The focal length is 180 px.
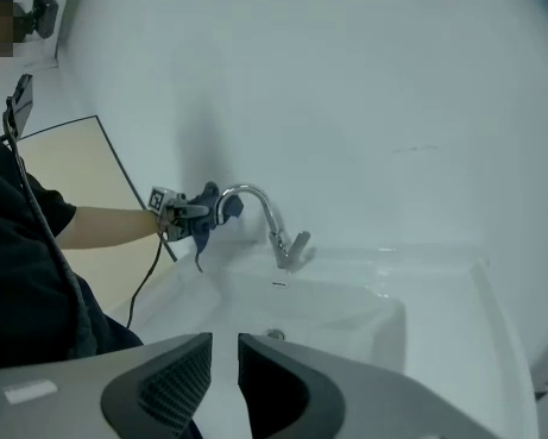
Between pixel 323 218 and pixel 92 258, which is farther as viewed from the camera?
pixel 92 258

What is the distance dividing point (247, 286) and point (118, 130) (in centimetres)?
108.3

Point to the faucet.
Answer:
[283, 251]

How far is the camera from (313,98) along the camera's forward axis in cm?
37.5

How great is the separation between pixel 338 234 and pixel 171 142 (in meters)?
0.669

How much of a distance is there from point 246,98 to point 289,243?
1.399ft

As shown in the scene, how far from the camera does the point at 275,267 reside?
535mm

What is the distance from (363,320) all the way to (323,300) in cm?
10.7

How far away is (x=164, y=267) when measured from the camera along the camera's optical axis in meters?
0.910

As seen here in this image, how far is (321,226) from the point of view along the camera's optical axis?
19.49 inches

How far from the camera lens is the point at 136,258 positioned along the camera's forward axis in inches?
31.68

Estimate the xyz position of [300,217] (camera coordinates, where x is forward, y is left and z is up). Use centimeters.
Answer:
(51.4, -7.3, 0.7)

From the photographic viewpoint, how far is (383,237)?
1.408ft

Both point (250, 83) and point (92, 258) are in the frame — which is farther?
point (92, 258)

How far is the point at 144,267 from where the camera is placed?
2.724 ft

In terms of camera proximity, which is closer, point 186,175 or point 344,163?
point 344,163

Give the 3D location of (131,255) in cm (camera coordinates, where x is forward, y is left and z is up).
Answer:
(78.9, 79.7, -18.6)

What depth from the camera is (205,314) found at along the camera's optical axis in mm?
536
